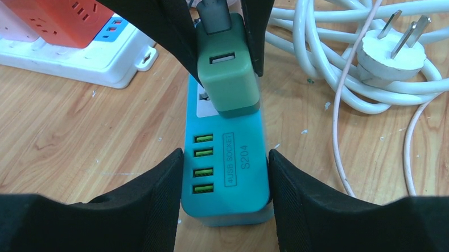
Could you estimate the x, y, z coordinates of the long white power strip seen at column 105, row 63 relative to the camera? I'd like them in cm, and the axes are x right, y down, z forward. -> (-11.1, -5.2, 21.5)
